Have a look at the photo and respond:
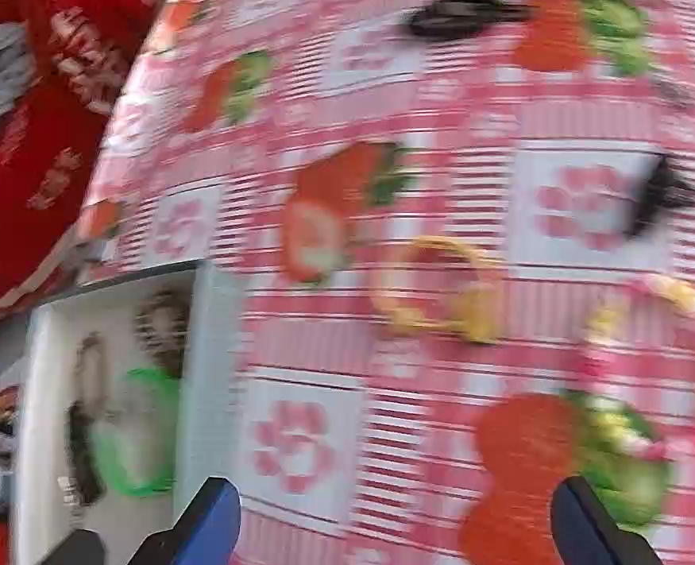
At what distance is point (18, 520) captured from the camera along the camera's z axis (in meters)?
0.28

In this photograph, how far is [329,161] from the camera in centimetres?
27.3

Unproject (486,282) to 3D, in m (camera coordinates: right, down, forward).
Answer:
(0.059, -0.001, 0.204)

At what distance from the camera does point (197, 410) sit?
0.22 meters

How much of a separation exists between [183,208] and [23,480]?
24.3 cm

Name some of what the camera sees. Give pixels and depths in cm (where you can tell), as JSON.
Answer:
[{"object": "larger black hair clip", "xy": [455, 15], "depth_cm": 26.1}, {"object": "yellow bracelet", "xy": [443, 293]}, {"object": "pink-and-yellow beaded bracelet", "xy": [685, 357]}, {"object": "small black clip", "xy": [658, 198], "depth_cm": 16.4}]

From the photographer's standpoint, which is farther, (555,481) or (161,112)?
(161,112)

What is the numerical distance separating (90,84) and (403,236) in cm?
91.7

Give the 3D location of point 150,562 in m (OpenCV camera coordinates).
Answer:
(-0.038, 0.050, 0.075)

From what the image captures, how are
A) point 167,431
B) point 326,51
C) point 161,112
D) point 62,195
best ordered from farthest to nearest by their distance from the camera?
point 62,195, point 161,112, point 326,51, point 167,431

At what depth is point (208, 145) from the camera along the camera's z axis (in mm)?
340

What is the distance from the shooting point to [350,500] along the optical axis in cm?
19.9

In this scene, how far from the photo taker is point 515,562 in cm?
15.8

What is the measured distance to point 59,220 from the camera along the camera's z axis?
3.725ft

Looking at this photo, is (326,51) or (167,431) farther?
(326,51)

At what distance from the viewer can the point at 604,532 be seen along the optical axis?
73 millimetres

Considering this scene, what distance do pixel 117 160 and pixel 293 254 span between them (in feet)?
0.82

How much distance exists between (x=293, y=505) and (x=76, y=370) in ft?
0.71
